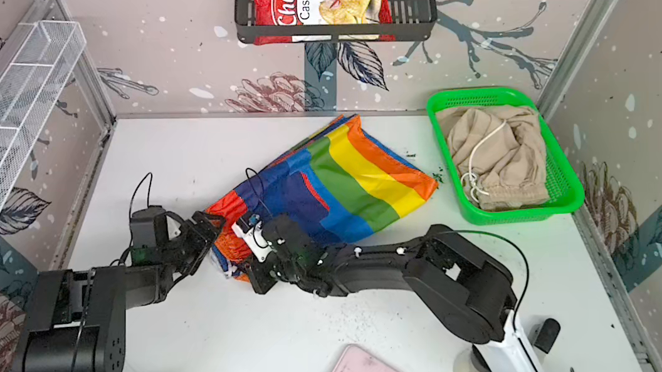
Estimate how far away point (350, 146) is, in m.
1.157
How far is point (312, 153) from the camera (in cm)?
107.9
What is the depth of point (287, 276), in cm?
81.8
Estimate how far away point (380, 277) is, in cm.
63.8
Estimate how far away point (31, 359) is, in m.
0.450
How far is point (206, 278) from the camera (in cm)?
93.9
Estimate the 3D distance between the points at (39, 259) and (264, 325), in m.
0.516
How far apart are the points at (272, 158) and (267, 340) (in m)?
0.448
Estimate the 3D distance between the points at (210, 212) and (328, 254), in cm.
31.5
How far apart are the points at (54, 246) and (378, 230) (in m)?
0.731
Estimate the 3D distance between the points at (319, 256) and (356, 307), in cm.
19.6
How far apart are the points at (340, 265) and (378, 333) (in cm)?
25.1
